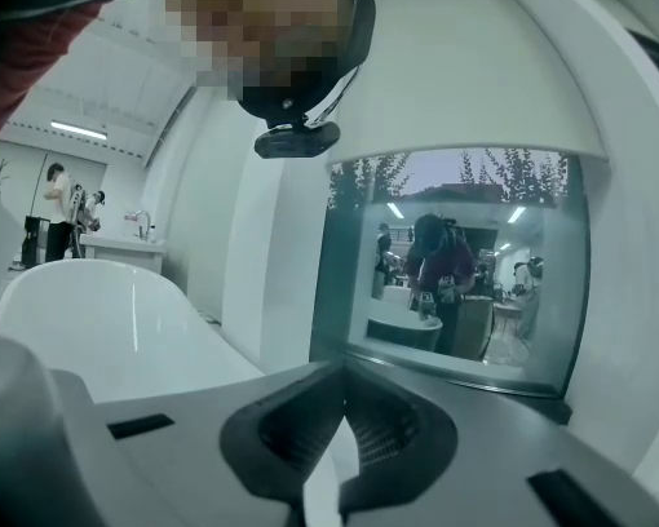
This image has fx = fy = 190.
The photo places the spot at pixel (359, 91) at a depth of 525 millimeters.
Measured from the camera, the spot at pixel (291, 193) is 480 millimeters away.
For the spot at pixel (224, 353) versus the spot at pixel (350, 292), closer to the camera is the spot at pixel (224, 353).
Measured in 3D, the distance from the spot at pixel (291, 193) to the spot at pixel (224, 353) is 451 millimeters.
